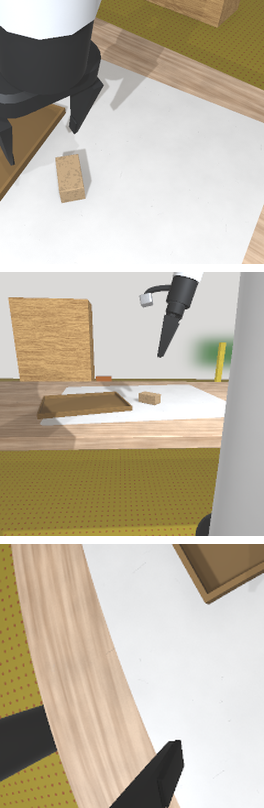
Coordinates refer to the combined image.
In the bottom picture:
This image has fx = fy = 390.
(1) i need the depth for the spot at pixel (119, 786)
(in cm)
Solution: The camera is 31.4 centimetres from the spot at pixel (119, 786).
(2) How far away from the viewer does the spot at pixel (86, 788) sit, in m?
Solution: That's 0.327 metres.
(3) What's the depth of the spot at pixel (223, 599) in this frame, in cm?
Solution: Depth: 26.5 centimetres.
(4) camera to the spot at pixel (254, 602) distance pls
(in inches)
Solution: I'd estimate 10.1 inches.
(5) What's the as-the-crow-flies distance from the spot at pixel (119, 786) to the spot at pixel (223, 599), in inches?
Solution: Around 6.7 inches.
